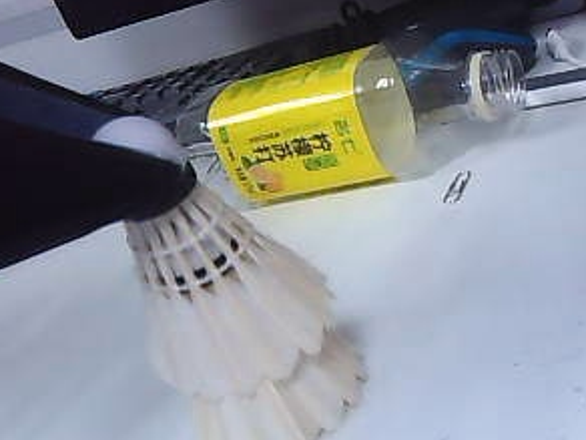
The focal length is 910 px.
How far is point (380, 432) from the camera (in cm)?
29.0
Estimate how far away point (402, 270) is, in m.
0.371
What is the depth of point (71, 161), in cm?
23.1
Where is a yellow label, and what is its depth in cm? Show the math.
Location: (287, 129)
Endpoints: (286, 69), (309, 191)
Apparent size = √((309 - 286)² + (191 - 69)²) = 124 px
Actual size ≈ 6.0 cm
Depth = focal length · actual size / apparent size = 910 · 6.0 / 124 = 44.0 cm
